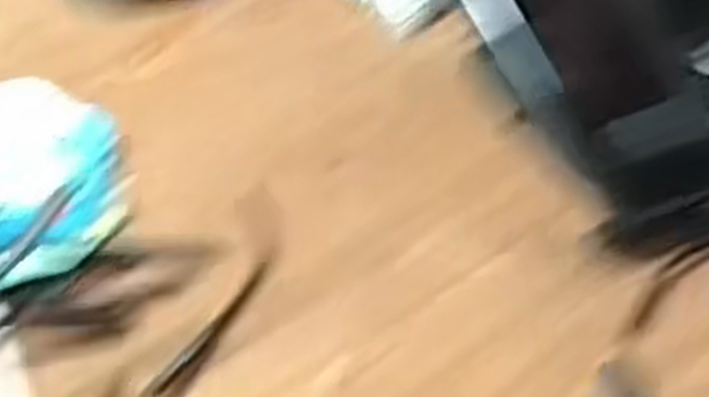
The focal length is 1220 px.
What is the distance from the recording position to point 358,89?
2.096ft

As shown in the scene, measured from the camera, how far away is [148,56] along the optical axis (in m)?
0.65

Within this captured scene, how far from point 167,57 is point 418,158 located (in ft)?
0.50

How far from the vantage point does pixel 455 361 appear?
51.5cm

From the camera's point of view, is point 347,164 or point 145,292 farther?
point 347,164

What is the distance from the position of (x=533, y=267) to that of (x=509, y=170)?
5.9cm

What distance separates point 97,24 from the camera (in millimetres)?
669

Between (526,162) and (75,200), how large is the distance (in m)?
0.21

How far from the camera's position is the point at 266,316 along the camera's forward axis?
1.692 feet

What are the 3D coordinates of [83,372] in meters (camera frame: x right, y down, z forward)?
(-0.107, 0.069, 0.474)

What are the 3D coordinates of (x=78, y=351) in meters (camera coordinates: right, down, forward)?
(-0.111, 0.062, 0.484)

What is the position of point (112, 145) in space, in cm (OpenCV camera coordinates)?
(-11.5, -2.5, 57.1)

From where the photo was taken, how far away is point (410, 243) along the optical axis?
0.56 meters

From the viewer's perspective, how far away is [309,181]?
0.57 meters

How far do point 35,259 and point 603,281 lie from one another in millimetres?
245

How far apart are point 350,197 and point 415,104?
83 mm

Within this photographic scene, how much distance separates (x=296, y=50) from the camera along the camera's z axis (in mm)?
660

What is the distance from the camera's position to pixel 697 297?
21.19 inches

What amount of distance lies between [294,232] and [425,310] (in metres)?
0.07
